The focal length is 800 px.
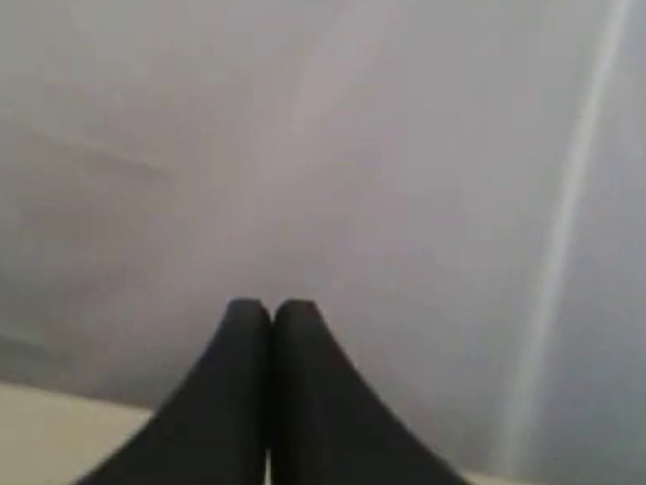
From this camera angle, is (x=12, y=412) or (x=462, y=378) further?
(x=462, y=378)

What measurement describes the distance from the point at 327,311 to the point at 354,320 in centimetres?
3.9

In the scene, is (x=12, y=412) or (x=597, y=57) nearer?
(x=12, y=412)

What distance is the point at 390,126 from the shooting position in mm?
961

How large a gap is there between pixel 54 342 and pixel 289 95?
45.6cm

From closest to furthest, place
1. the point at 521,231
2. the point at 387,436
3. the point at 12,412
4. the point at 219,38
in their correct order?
the point at 387,436, the point at 12,412, the point at 219,38, the point at 521,231

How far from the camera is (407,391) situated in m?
1.112

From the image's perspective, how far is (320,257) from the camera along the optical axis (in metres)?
1.031

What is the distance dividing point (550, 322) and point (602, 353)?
0.078 meters

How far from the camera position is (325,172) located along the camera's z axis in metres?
0.981

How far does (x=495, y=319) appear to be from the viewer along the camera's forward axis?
1.072 metres

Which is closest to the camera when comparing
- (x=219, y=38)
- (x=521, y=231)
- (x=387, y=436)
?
(x=387, y=436)

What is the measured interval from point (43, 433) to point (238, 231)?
378 mm

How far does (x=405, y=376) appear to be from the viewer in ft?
3.621

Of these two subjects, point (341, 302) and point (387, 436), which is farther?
point (341, 302)

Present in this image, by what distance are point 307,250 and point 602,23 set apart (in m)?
0.434

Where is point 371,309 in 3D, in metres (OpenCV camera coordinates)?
(0.061, 0.085, 1.063)

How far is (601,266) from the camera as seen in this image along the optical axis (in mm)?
1044

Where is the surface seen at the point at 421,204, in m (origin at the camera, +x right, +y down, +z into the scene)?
(0.121, -0.047, 1.006)

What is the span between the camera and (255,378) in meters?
0.093

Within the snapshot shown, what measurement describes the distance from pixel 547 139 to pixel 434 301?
0.247 m

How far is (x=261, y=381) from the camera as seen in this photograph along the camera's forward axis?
0.308 ft

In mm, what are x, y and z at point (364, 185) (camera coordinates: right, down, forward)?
(51, -70, 991)
